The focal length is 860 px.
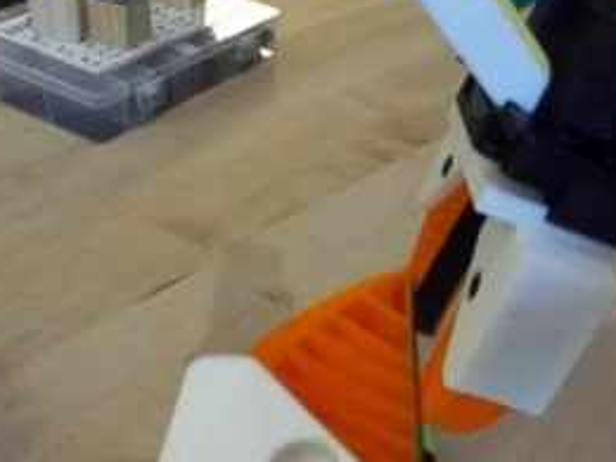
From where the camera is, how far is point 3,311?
0.421 m

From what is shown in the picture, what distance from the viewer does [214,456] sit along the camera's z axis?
0.366 ft

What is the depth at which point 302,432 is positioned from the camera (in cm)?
11.5

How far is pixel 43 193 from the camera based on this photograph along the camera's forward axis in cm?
50.3

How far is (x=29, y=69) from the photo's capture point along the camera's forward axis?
57.1cm

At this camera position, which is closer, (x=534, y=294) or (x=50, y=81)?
(x=534, y=294)

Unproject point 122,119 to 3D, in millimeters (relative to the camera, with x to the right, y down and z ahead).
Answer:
(-116, -70, 569)

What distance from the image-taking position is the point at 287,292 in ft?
1.467

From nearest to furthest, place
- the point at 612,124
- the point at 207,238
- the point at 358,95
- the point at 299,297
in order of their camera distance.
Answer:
1. the point at 612,124
2. the point at 299,297
3. the point at 207,238
4. the point at 358,95

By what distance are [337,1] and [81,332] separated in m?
0.476

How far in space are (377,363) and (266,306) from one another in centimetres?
30.1

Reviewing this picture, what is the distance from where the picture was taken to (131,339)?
412 millimetres

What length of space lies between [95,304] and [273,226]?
0.111 meters

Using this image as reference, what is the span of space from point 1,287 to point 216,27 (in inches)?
10.85

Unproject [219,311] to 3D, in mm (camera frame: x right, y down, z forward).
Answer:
(-43, 40, 432)

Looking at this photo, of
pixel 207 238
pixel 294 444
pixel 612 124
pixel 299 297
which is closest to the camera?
pixel 294 444

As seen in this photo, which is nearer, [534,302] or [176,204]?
[534,302]

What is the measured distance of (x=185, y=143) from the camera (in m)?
0.563

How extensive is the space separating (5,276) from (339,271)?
0.165 meters

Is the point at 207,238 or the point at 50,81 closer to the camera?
the point at 207,238

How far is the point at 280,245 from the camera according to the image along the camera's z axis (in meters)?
0.479

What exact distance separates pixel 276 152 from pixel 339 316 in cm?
41.6

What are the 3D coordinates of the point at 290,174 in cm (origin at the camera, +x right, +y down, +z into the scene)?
(-1.0, -3.5, 54.1)
